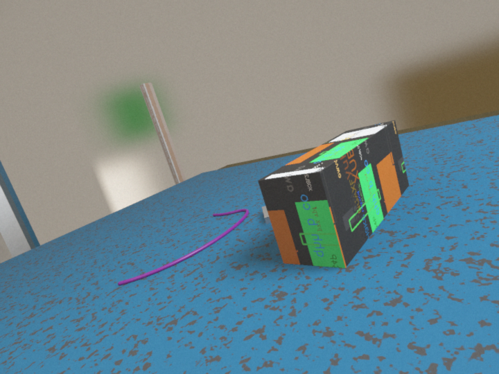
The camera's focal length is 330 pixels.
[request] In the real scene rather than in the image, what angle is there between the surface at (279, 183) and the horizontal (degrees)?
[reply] 90°
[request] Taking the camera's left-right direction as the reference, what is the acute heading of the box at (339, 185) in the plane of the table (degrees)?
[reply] 50°
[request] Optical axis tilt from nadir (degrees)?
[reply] 79°
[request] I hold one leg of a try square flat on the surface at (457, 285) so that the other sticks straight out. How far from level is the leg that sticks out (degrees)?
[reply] 90°
